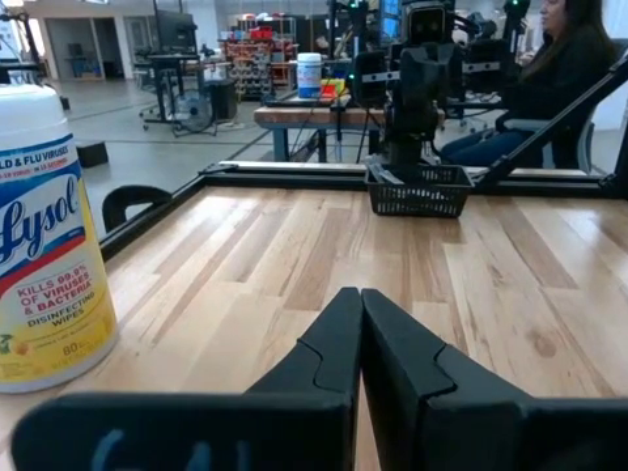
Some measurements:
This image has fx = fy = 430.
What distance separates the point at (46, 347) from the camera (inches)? 12.4 in
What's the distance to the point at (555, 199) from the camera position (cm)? 65.0 cm
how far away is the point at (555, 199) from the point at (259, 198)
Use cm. 46.9 cm
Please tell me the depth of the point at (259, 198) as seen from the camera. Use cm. 69.3 cm
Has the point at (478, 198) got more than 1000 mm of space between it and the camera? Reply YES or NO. NO
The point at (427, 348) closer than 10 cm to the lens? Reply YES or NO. YES
